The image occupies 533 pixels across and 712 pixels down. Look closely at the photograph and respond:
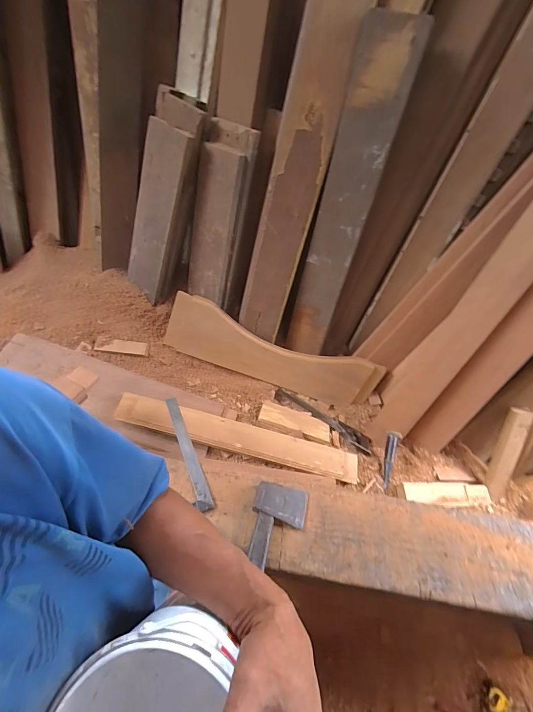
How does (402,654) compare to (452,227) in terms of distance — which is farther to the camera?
(402,654)

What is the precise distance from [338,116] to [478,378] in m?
0.800

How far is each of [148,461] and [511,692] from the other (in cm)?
139.7

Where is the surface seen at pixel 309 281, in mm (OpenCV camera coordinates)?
(131, -223, 1025)

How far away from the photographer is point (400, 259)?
1005mm

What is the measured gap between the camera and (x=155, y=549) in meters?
0.359

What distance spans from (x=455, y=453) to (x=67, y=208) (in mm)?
1529

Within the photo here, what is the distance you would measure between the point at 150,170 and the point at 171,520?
0.902 metres

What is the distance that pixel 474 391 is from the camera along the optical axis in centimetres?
101.0

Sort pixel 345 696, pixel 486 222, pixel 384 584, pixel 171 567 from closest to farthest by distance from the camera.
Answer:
1. pixel 171 567
2. pixel 384 584
3. pixel 486 222
4. pixel 345 696

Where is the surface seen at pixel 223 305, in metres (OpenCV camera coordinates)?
(-0.136, -0.161, 1.080)

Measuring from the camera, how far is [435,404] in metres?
1.083

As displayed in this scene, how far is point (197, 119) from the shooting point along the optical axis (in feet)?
2.581

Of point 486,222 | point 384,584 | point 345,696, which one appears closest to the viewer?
point 384,584

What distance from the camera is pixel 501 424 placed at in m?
1.103

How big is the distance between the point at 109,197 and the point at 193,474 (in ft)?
2.876

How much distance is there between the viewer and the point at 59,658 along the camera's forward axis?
0.252m

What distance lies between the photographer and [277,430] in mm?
1055

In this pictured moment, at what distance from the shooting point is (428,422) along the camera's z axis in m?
1.102

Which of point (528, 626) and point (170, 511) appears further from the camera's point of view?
point (528, 626)

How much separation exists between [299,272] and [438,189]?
412mm

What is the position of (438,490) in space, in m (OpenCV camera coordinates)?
(0.538, 0.422, 1.063)
